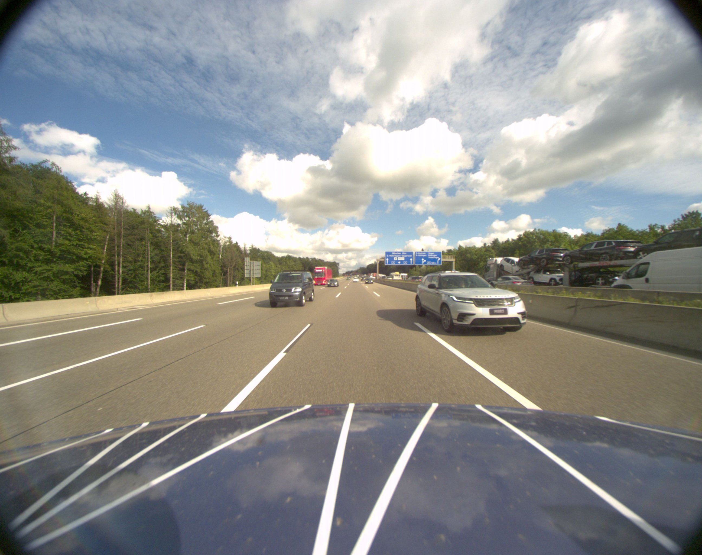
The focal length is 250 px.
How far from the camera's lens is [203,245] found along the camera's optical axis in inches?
2160

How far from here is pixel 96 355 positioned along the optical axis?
5820mm

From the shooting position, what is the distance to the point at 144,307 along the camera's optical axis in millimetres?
15851

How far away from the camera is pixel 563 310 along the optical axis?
7.58 m

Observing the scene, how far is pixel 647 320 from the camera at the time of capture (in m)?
5.40

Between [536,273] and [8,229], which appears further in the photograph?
[8,229]

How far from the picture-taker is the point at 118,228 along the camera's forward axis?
144ft

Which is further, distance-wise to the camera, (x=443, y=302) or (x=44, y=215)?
(x=44, y=215)

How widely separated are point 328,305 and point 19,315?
44.0 ft

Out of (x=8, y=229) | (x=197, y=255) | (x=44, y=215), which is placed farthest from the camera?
(x=197, y=255)

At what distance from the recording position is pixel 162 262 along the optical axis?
187ft

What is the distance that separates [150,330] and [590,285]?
26.0 metres

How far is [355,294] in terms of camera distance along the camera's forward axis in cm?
2344

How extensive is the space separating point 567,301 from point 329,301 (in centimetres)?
1298

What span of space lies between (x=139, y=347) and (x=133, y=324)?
16.0 feet

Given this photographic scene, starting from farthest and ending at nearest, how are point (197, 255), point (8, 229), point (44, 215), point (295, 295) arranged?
1. point (197, 255)
2. point (44, 215)
3. point (8, 229)
4. point (295, 295)

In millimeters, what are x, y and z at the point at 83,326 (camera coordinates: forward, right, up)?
(9991, -10916, -1850)

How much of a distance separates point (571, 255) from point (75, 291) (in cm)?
5510

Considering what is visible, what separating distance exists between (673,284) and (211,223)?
78752 millimetres

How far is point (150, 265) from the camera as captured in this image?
53906 millimetres

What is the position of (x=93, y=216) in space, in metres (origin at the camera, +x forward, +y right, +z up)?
(34.72, -36.50, 8.95)

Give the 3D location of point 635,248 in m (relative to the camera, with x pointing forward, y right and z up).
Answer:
(15.32, 17.61, 1.98)

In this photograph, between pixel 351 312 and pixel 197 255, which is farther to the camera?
pixel 197 255
